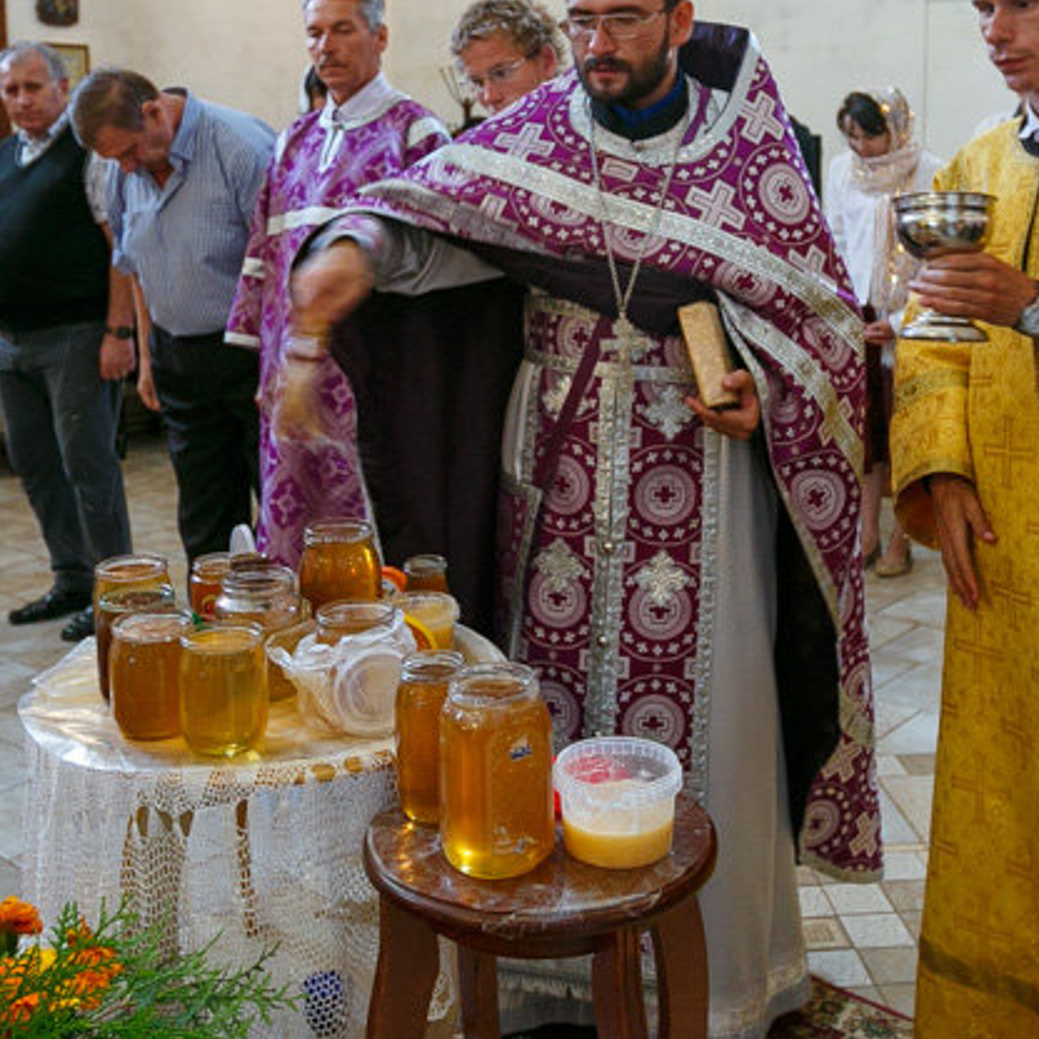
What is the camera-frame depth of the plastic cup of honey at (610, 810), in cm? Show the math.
Edges: (617, 736), (617, 868)
True span parallel to the image plane ≈ 13.1 cm
Span in pixels = 868 - 736 = 132 px
Focal length ≈ 1510 px
Distance from the camera = focal length · true span / span in pixels = 1510 · 13.1 / 132 = 149.9 cm
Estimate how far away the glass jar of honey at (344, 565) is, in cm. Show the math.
Edges: (315, 522), (315, 612)
True span parallel to the image plane ≈ 13.0 cm
Span in pixels = 612 - 522 = 90 px
Distance from the camera = focal length · true span / span in pixels = 1510 · 13.0 / 90 = 218.1 cm
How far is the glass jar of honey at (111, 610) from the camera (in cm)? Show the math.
Edges: (104, 565), (110, 691)
True span parallel to the image plane ≈ 16.6 cm
Span in pixels = √((110 - 104)² + (691 - 565)²) = 126 px
Distance from the camera = focal length · true span / span in pixels = 1510 · 16.6 / 126 = 198.9 cm
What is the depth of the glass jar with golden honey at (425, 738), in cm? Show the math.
Edges: (443, 649), (415, 824)
True span parallel to the image plane ≈ 19.2 cm
Span in pixels = √((443 - 415)² + (824 - 649)²) = 177 px
Distance from the camera = focal length · true span / span in pixels = 1510 · 19.2 / 177 = 163.8 cm
